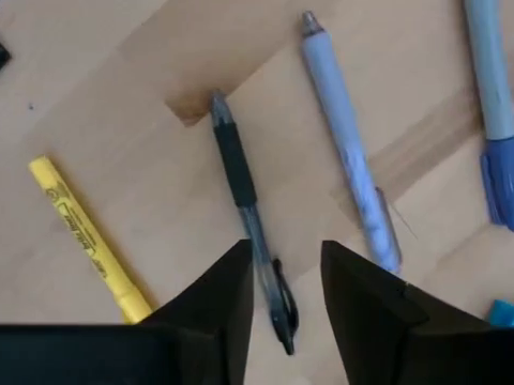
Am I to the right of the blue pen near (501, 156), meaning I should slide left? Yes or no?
no
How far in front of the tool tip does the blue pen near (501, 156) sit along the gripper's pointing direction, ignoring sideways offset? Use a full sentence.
The along-axis distance from the fingertips to the blue pen near (501, 156) works out to 2.5in.
